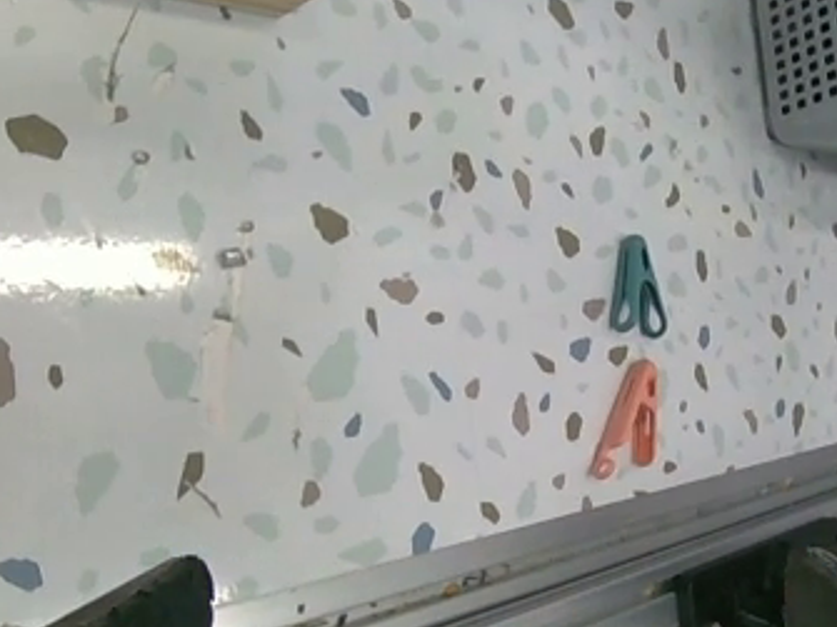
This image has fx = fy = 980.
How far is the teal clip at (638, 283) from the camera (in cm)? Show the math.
Physical size ≈ 5.0 cm
Edge pixels: (638, 236), (638, 325)
Apparent size = 325 − 236 = 89 px
Distance from the camera = focal length × physical size / apparent size = 980 × 5.0 / 89 = 55.1 cm
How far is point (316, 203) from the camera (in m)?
0.400
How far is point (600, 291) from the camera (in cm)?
53.7
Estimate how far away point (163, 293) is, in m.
0.347
